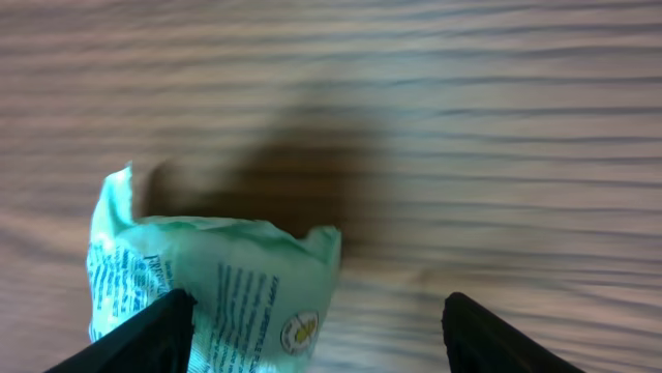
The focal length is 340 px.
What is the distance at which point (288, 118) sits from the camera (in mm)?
113

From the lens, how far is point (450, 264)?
0.12m

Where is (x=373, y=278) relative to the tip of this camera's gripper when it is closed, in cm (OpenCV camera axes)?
(1.6, -0.2, 2.2)

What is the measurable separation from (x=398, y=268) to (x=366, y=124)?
50mm

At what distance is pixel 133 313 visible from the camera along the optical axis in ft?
0.30

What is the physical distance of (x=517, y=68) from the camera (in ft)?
0.36

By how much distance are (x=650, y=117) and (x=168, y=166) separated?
0.531ft

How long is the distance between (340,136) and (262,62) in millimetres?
36

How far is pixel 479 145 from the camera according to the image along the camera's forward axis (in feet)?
0.37

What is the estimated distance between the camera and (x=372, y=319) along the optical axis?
4.63 inches

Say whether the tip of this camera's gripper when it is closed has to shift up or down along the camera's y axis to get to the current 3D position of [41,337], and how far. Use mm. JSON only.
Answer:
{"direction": "down", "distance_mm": 22}

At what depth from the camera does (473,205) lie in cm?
11.3

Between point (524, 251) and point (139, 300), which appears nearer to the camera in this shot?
point (139, 300)

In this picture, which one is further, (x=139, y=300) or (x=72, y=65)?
(x=72, y=65)

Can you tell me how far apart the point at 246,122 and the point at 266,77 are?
1.7cm

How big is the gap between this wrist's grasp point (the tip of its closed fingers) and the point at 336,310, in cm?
2.5

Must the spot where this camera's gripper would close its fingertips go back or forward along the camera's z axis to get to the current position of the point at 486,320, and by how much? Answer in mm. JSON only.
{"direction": "back", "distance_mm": 21}

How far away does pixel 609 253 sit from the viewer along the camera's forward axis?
0.11 metres

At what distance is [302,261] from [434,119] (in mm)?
63

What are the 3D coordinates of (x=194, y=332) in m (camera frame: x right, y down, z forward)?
(-0.036, 0.040, 0.091)

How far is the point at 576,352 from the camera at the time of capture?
4.56 inches

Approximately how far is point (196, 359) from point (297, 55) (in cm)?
9.7

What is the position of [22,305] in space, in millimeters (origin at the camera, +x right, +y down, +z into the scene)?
(-113, 44, 122)

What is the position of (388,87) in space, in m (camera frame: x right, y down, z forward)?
(0.020, -0.032, 0.111)
